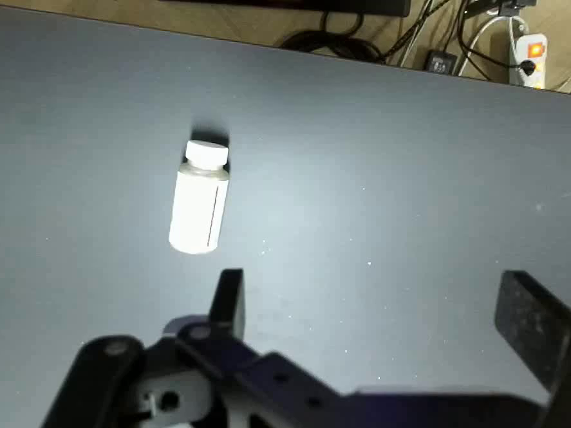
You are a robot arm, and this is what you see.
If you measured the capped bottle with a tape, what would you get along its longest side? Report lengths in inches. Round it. 4 in
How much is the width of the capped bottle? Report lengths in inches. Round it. 2 in
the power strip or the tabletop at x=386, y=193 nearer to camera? the tabletop
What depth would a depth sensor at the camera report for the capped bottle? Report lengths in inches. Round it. 18 in
